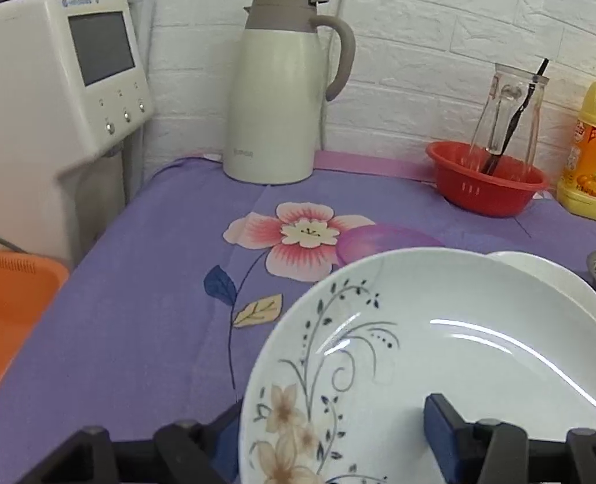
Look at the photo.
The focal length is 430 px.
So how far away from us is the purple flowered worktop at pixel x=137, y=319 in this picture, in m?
0.314 m.
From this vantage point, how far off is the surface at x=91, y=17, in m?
0.461 m.
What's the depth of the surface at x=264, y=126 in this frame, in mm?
544 mm.
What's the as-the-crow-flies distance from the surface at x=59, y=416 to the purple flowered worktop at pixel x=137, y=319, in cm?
10.4 cm.
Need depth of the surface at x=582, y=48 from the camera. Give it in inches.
22.4 in.
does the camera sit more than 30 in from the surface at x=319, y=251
No.
